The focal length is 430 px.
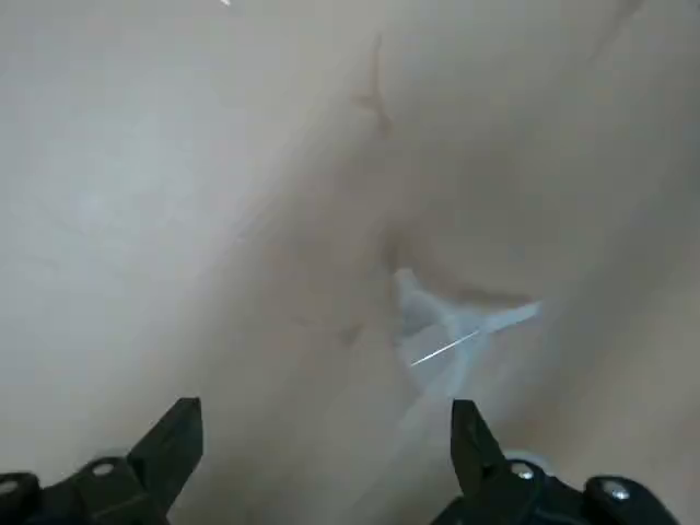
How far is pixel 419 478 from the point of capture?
17.15 inches

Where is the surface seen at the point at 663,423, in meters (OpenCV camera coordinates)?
(0.332, 0.166, 0.448)

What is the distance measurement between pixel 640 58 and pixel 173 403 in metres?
0.506

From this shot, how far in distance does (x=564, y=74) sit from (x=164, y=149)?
1.092 ft

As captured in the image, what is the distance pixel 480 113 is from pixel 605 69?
11.2 centimetres

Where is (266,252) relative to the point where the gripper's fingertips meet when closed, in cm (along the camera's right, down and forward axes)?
(-6.5, -6.5, 20.8)

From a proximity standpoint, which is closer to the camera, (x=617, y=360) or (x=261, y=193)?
(x=261, y=193)

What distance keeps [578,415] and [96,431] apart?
0.471 meters

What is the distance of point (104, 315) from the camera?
0.361 meters

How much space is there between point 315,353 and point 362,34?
27.1 cm

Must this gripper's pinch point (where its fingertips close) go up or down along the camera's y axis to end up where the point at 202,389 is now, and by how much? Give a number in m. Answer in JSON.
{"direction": "down", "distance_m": 0.061}

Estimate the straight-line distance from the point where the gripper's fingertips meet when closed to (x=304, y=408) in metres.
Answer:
0.262

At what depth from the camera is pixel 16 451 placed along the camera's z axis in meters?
0.384

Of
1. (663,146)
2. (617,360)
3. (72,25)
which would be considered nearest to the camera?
(72,25)

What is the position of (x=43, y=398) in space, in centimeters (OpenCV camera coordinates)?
(-27.5, 11.6, 37.4)

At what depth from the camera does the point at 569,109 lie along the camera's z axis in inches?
14.09

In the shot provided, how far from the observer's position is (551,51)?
0.345m

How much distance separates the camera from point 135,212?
0.343 m

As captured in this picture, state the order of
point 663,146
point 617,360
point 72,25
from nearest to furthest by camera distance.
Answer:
point 72,25 → point 663,146 → point 617,360

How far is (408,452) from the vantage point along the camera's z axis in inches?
16.78

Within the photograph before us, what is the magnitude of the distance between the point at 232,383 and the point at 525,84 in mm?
364

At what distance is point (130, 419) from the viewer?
0.388 m

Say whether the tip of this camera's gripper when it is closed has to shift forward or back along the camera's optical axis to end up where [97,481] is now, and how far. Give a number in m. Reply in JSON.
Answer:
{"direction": "back", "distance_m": 0.064}

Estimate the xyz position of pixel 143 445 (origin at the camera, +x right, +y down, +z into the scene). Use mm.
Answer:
(-54, 46, 109)

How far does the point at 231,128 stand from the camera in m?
0.335

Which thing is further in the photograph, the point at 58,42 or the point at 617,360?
the point at 617,360
